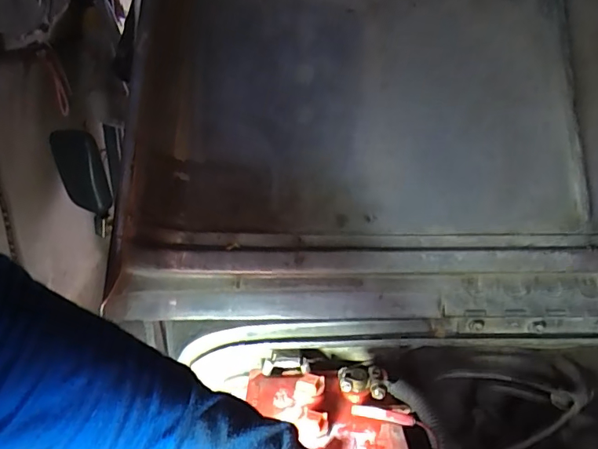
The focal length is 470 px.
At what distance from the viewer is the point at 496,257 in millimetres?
611

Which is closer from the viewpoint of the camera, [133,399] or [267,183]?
[133,399]

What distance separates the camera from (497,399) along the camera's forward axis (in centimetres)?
69.5

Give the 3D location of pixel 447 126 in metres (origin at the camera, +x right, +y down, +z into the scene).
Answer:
(0.210, -0.138, 0.670)

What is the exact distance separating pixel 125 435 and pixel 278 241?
360mm

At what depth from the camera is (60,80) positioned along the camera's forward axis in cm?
177.6

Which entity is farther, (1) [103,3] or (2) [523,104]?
(1) [103,3]

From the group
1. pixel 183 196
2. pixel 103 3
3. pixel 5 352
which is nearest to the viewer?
pixel 5 352

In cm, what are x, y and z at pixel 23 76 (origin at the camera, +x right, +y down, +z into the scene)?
(-93.8, -50.3, 157.0)

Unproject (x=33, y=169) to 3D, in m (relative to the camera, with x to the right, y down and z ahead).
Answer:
(-0.966, -0.201, 1.686)

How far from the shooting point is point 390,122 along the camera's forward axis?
668 millimetres

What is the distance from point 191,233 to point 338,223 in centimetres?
19.2

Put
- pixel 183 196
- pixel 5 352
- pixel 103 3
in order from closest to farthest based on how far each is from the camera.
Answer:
pixel 5 352
pixel 183 196
pixel 103 3

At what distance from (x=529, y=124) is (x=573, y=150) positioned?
65 millimetres

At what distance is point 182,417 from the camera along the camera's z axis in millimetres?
290

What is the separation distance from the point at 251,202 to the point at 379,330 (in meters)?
0.234

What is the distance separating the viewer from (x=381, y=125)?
0.662m

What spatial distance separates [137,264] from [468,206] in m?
0.427

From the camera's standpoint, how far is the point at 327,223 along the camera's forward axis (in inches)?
24.58

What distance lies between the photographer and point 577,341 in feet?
1.985

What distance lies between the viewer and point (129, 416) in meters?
0.276

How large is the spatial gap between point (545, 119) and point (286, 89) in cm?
35.6

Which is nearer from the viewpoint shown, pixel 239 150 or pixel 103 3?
pixel 239 150
